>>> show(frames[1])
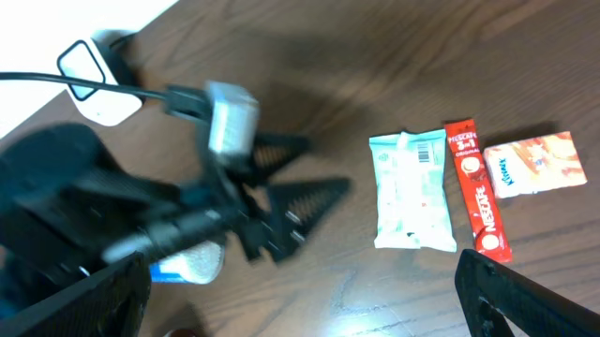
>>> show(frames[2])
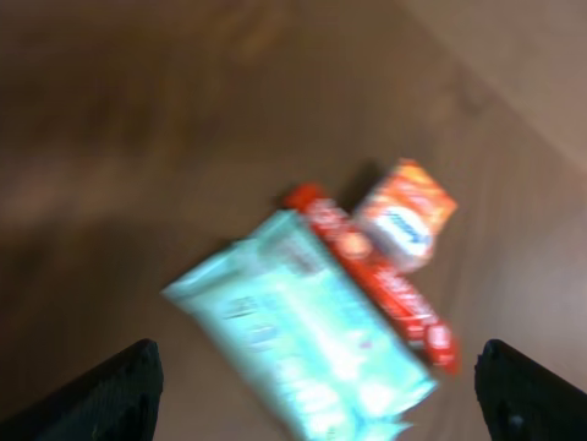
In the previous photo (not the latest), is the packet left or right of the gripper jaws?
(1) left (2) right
2
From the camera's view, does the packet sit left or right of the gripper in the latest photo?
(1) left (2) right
2
